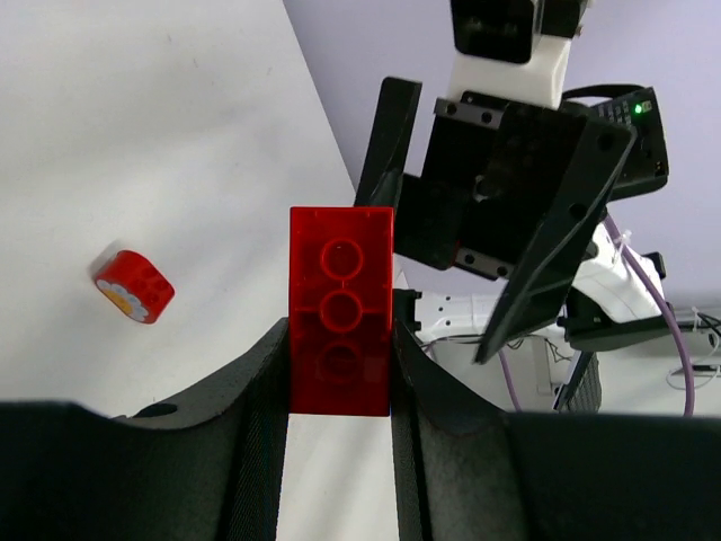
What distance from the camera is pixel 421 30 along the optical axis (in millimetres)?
685

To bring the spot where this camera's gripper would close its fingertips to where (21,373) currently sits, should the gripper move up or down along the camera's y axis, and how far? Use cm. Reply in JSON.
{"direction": "down", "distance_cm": 5.6}

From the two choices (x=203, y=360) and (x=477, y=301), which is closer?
(x=203, y=360)

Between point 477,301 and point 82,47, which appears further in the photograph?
point 477,301

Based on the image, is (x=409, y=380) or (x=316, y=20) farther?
(x=316, y=20)

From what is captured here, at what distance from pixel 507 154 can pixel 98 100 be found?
1.220 feet

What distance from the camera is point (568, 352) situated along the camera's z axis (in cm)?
97.1

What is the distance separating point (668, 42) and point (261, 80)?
1.858 ft

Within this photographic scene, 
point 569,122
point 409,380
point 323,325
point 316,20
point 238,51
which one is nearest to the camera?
point 409,380

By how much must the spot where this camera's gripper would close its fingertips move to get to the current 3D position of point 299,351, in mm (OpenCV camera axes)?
(-12, 5, -19)

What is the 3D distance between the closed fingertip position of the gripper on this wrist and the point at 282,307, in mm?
469

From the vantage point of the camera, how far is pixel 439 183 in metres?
0.249

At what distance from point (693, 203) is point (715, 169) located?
0.196ft

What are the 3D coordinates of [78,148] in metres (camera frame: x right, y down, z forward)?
(-0.243, -0.108, 0.377)

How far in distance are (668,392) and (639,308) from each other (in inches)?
30.85

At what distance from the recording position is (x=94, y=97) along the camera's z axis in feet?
1.296

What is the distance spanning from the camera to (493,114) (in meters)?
0.229

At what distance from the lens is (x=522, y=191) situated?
0.228 metres

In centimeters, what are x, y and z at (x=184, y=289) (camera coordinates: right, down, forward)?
(-18.3, 1.7, 46.1)

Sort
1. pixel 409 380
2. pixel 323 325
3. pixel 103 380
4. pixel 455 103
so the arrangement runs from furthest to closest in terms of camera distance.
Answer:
pixel 103 380 → pixel 455 103 → pixel 323 325 → pixel 409 380

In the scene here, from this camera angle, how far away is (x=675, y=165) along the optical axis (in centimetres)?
68.5

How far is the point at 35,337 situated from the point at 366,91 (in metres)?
0.620

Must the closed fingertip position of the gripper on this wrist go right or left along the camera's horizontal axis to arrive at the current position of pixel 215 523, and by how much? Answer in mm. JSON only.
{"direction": "left", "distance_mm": 18}

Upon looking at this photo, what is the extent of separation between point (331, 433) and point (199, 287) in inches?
13.39

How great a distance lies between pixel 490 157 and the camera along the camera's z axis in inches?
9.07

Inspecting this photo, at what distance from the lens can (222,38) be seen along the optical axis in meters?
0.559

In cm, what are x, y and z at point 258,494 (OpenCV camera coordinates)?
(-2.1, 4.7, 9.3)
